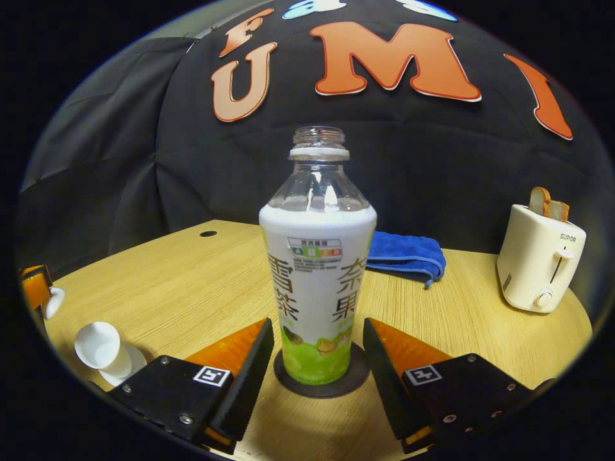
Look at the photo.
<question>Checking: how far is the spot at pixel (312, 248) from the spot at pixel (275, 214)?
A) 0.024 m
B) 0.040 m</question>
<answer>A</answer>
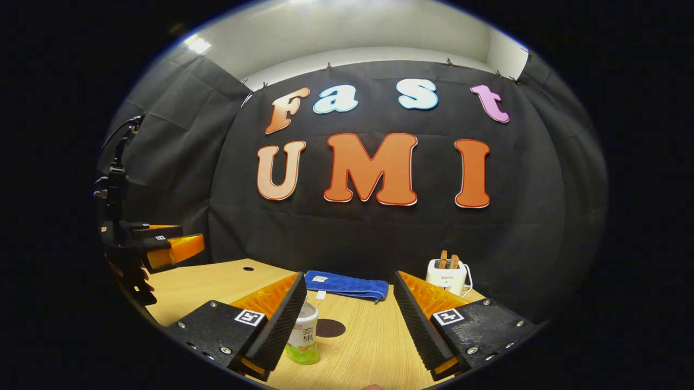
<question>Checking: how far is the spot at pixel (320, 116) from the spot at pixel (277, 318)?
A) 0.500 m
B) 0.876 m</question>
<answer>B</answer>
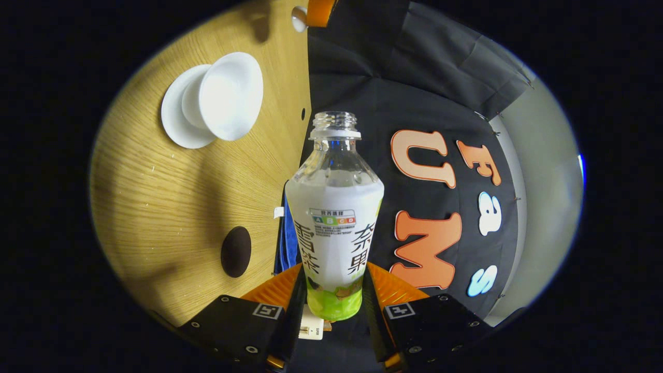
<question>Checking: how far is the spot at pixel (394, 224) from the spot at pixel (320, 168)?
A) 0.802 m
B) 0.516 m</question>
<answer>B</answer>
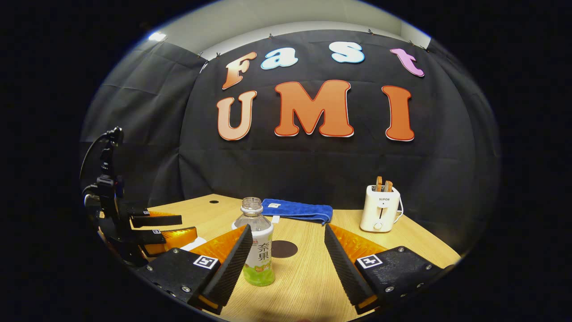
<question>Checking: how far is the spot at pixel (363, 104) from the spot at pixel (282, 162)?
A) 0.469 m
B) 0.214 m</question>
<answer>A</answer>
